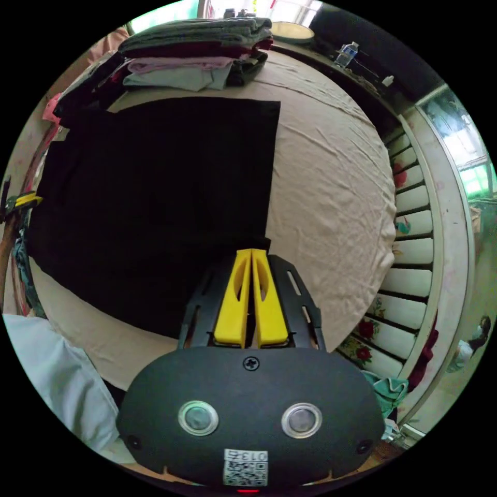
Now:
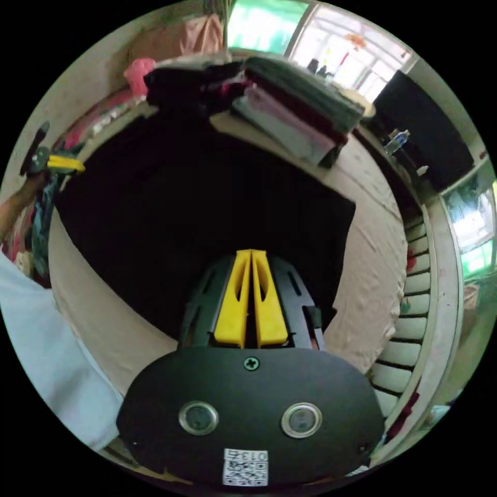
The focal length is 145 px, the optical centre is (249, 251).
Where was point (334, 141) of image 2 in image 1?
[231, 57]
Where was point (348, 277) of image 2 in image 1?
[292, 193]
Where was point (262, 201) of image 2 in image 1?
[149, 150]
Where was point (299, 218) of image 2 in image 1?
[195, 146]
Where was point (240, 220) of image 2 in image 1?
[130, 180]
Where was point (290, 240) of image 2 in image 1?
[184, 174]
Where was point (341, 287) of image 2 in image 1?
[282, 209]
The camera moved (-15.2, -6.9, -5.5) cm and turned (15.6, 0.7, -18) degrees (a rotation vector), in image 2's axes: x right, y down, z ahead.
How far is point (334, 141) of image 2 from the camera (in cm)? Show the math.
In image 1: (231, 57)
Lens distortion: too large to triangulate
Depth by eye ~ 29.7 cm
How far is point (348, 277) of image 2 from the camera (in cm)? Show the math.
In image 1: (292, 193)
Lens distortion: too large to triangulate
Depth by eye ~ 30.2 cm
